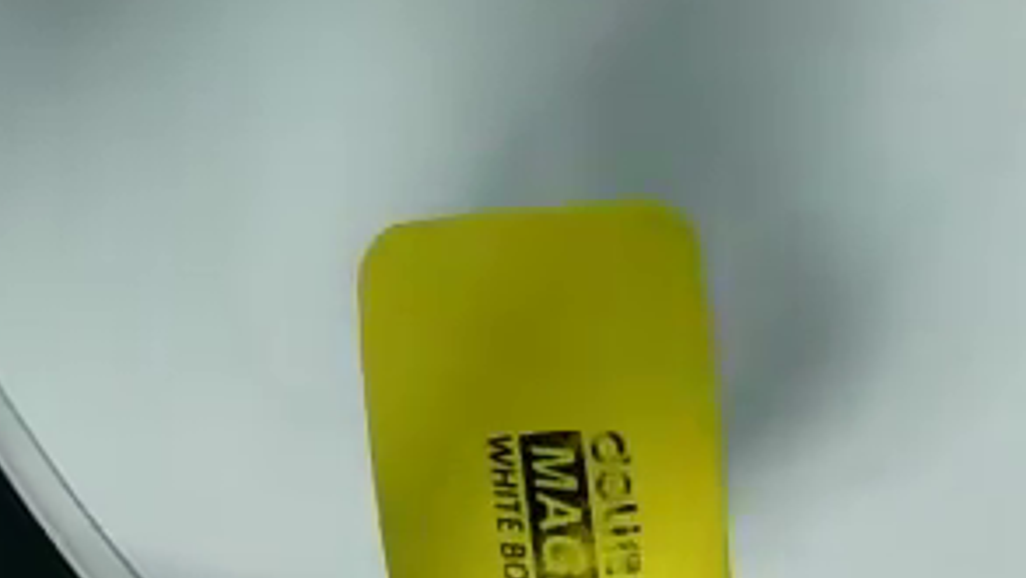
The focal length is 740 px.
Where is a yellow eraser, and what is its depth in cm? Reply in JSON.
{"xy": [541, 338], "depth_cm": 9.7}
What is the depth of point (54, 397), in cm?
16.7
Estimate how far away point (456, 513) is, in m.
0.094
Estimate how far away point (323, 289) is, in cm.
16.8
